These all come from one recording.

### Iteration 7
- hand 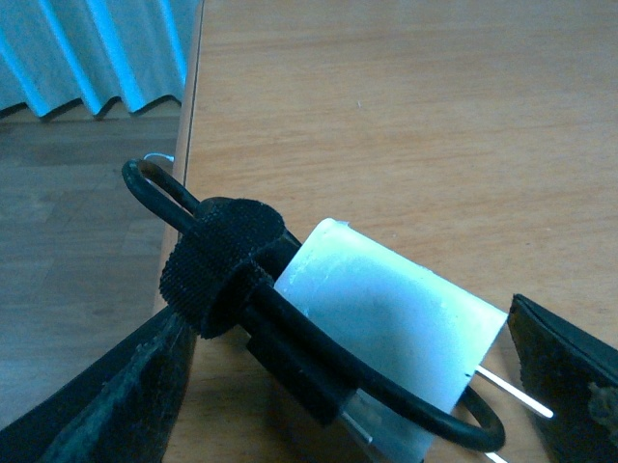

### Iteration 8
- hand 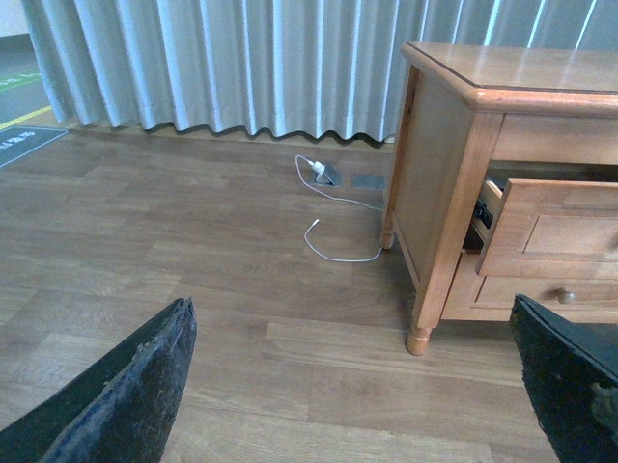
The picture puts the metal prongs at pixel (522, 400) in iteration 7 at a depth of 3.4 inches.
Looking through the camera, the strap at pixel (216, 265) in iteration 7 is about 2.7 inches away.
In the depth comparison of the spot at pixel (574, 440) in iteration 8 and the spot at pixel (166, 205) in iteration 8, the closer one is the spot at pixel (574, 440) in iteration 8.
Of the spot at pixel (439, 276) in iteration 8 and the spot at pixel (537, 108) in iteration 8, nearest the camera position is the spot at pixel (537, 108) in iteration 8.
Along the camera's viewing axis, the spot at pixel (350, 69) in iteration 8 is 57.6 inches out.
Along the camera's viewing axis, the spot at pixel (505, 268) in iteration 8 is 23.0 inches out.
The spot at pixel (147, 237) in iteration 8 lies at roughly 41.5 inches from the camera.
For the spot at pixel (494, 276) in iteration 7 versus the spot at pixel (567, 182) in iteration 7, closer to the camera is the spot at pixel (494, 276) in iteration 7.
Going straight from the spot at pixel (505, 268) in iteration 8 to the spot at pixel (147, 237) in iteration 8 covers 34.6 inches.
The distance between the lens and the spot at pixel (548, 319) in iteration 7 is 3.6 inches.
